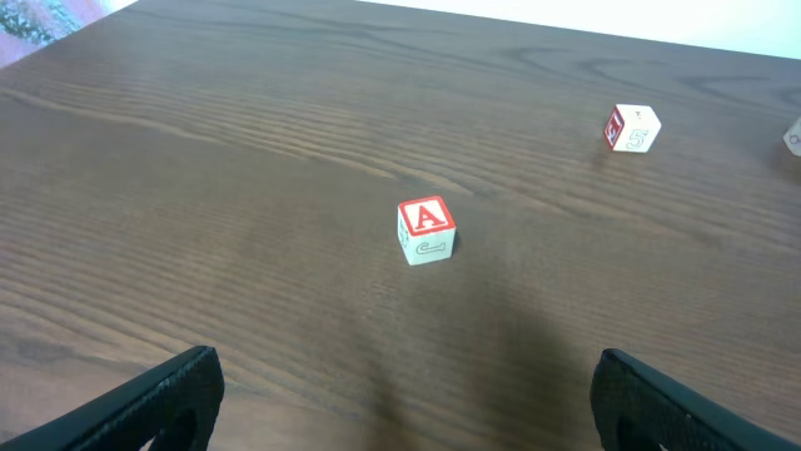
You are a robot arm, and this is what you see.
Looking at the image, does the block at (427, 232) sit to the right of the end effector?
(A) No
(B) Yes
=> (B) Yes
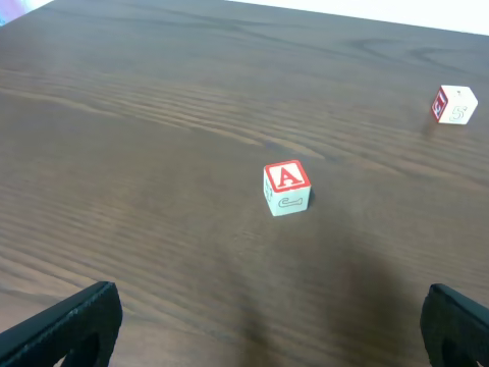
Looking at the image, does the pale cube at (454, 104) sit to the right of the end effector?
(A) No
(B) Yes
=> (B) Yes
